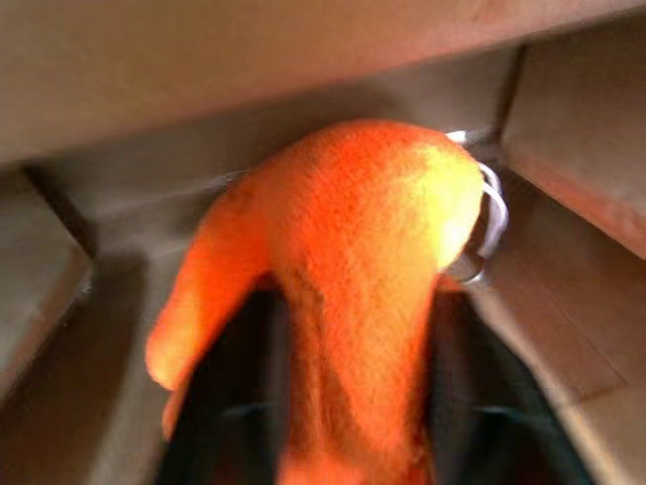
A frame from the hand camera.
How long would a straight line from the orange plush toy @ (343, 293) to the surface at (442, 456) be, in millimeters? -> 33 millimeters
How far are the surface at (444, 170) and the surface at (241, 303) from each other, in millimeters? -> 52 millimeters
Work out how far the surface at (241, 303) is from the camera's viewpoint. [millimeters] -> 79 millimeters
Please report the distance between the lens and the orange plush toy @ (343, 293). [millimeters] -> 75 millimeters
